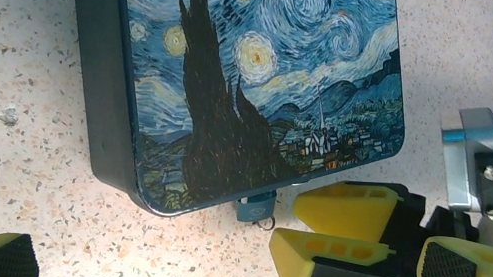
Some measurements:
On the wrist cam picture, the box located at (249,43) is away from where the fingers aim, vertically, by 2.1cm up.
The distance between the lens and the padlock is 24.1cm.
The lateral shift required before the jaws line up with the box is 1.0cm to the right.
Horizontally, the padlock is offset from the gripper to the right.
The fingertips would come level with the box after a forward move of 10.1cm.
